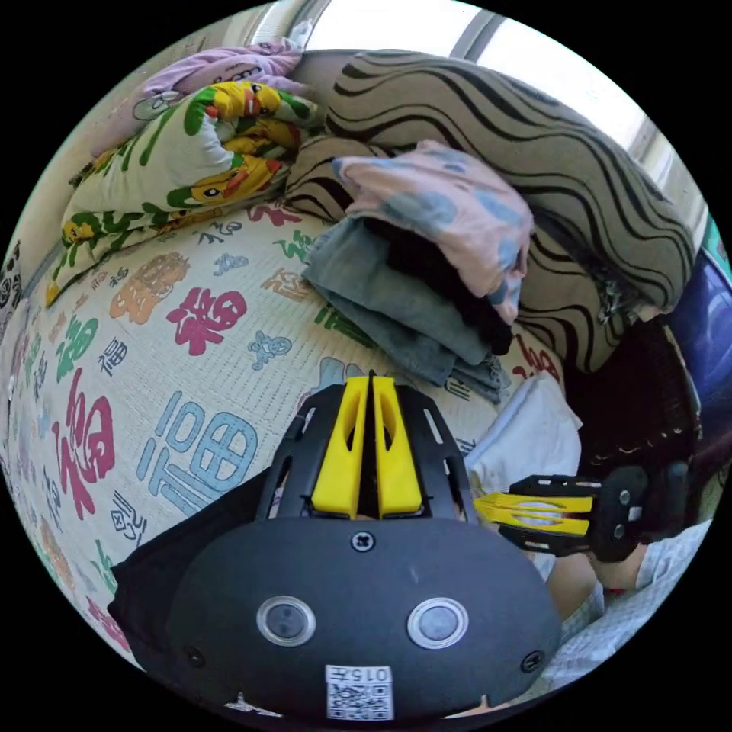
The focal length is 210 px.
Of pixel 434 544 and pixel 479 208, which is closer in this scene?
pixel 434 544

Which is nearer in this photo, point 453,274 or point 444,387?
point 453,274

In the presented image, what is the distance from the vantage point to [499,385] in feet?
1.147

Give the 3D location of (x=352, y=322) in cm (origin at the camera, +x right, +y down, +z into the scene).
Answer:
(-2.7, -8.3, 34.4)

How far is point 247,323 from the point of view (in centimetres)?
29.2

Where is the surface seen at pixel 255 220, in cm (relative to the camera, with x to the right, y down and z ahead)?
(-29.2, -39.3, 42.1)

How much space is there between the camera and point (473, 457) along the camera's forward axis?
257 millimetres

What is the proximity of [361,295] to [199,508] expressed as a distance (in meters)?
0.348

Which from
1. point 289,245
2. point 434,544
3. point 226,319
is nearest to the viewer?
point 434,544

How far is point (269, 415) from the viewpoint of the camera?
0.804 feet

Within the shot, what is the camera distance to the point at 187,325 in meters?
0.261

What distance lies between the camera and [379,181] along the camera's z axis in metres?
0.200

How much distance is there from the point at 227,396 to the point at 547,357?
0.736 metres

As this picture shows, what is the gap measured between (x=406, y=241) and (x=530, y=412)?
31.5 centimetres

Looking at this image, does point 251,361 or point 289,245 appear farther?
point 289,245

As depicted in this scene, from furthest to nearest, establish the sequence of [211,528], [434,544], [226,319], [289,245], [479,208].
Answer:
[289,245] → [226,319] → [479,208] → [211,528] → [434,544]

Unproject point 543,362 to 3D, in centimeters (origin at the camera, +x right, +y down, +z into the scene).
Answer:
(47.4, -3.1, 46.9)

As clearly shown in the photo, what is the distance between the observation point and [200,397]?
226mm

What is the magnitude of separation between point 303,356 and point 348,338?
75mm

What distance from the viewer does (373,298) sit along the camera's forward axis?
0.961ft

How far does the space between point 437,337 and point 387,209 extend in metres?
0.187

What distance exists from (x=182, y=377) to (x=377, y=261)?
0.327 m

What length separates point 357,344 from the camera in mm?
328
